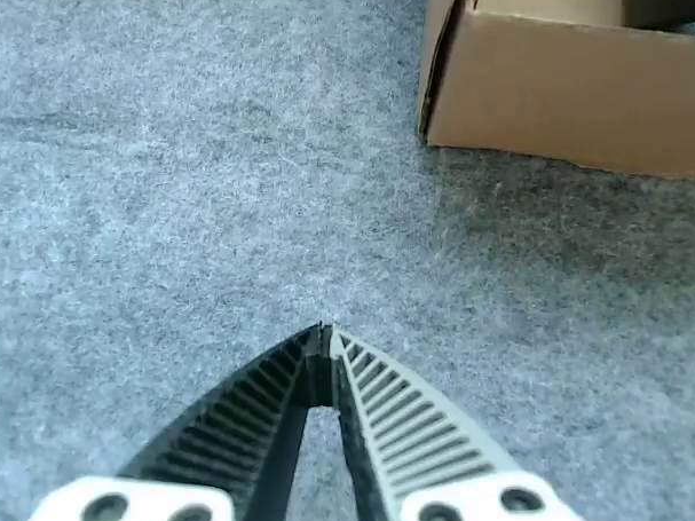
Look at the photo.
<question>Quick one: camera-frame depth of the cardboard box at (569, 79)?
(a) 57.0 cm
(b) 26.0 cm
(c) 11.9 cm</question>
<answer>(c) 11.9 cm</answer>
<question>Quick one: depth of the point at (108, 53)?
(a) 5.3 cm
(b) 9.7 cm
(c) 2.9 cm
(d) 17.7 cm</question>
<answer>(d) 17.7 cm</answer>
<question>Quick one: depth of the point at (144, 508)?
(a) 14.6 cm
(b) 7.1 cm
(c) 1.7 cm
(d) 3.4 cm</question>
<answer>(b) 7.1 cm</answer>
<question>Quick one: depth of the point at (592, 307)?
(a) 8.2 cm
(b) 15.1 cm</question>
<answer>(b) 15.1 cm</answer>
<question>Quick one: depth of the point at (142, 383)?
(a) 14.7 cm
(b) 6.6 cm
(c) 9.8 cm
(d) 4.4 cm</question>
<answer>(a) 14.7 cm</answer>
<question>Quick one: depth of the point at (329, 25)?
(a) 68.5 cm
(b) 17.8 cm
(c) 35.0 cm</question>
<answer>(b) 17.8 cm</answer>
